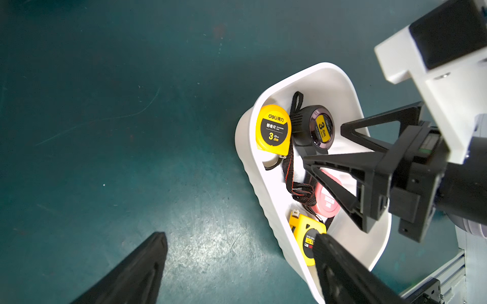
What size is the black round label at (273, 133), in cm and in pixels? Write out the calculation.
Real size ≈ 2.6 cm
Endpoints: (271, 145), (275, 122)
Size in the image = √((275 - 271)² + (145 - 122)²) = 23 px
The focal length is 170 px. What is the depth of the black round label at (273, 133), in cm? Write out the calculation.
Distance = focal length · real size / size in the image = 170 · 2.6 / 23 = 19.2 cm
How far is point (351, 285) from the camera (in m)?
0.069
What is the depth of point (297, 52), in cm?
25.3
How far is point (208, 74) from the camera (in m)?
0.197
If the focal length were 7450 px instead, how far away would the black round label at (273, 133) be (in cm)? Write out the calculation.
Distance = focal length · real size / size in the image = 7450 · 2.6 / 23 = 842.2 cm
